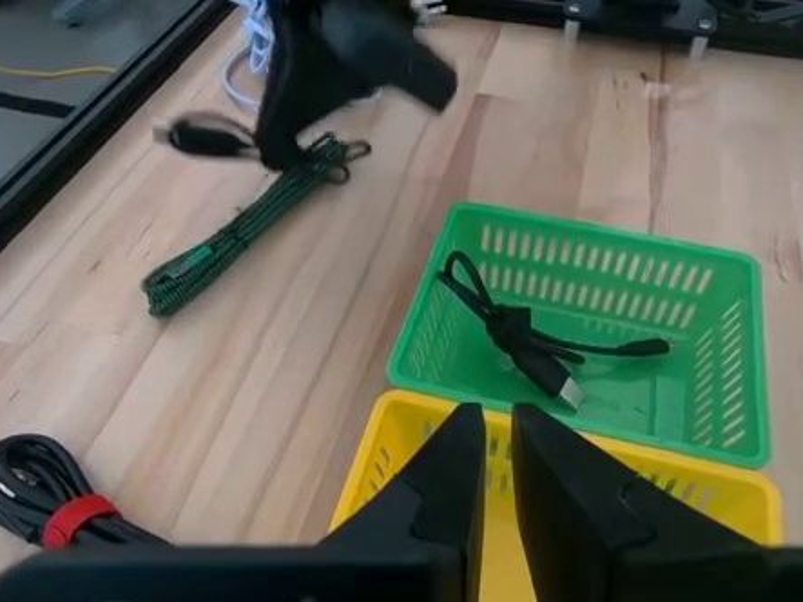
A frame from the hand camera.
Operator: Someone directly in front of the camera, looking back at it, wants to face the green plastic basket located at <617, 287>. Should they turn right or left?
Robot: Left
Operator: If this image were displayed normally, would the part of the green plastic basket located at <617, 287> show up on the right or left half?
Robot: Right
